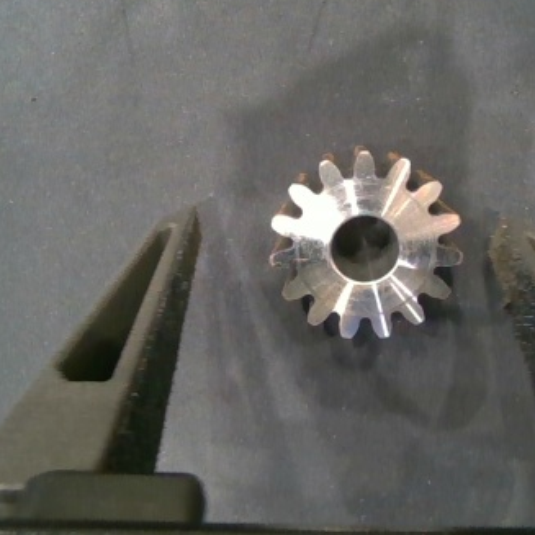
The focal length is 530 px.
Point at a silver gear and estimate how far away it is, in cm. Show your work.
Position in the image: (364, 254)
Edges: (365, 151), (365, 318)
Span in pixels = 318 - 151 = 167 px
Real span ≈ 3.7 cm
Distance from the camera = focal length × real span / span in pixels = 530 × 3.7 / 167 = 11.7 cm
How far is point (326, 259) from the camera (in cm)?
11.8
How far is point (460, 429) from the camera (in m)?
0.15
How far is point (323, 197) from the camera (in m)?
0.12
